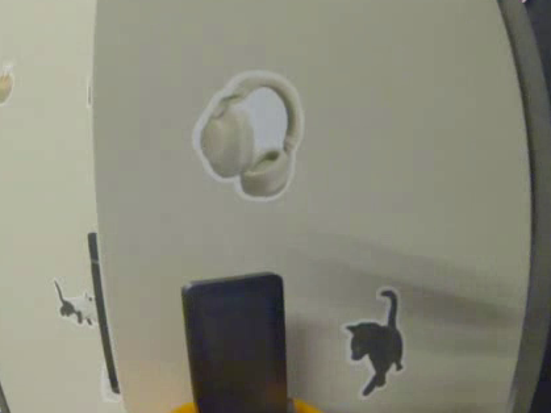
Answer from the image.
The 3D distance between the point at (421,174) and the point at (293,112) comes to 6.7 cm.
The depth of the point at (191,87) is 16.5 cm.
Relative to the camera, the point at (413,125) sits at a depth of 18.6 cm.
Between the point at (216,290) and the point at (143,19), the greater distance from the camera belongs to the point at (143,19).
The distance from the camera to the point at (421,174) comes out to 18.6 cm.
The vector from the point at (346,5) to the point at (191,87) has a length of 8.9 cm.
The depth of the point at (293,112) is 17.3 cm.
